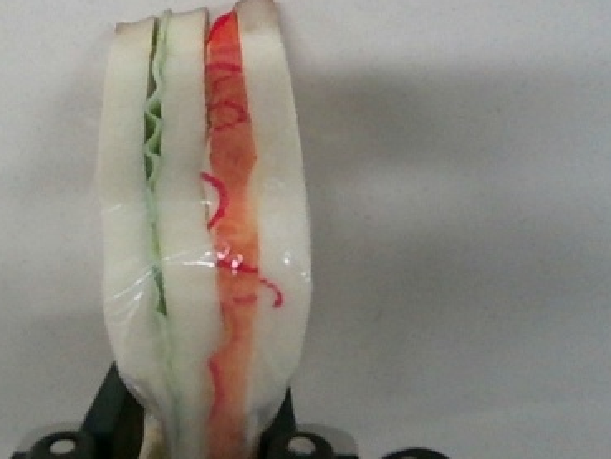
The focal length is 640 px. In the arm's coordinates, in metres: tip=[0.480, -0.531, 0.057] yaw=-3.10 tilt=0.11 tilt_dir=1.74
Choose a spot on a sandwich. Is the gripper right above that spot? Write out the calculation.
Sandwich: at (207, 282)
Going straight down, the gripper lands at: (201, 395)
Offset right in the image ≈ 0.005 m
Offset up in the image ≈ 0.042 m
Image right, in the arm's axes = (cos(yaw), sin(yaw)) = (cos(-3.10), sin(-3.10)) = (-0.999, -0.042)
Image up, in the arm's axes = (-sin(yaw), cos(yaw)) = (0.042, -0.999)
Move = offset right · image right + offset up · image up = 0.005 · (-0.999, -0.042) + 0.042 · (0.042, -0.999) = (-0.003, -0.042) m
Target = tip + move = (0.480, -0.531) + (-0.003, -0.042) = (0.477, -0.573) m
Distance to move = √((-0.003)² + (-0.042)²) = 0.042 m
Lined up (within 0.02 m)? 0.042 ≥ 0.02, so no
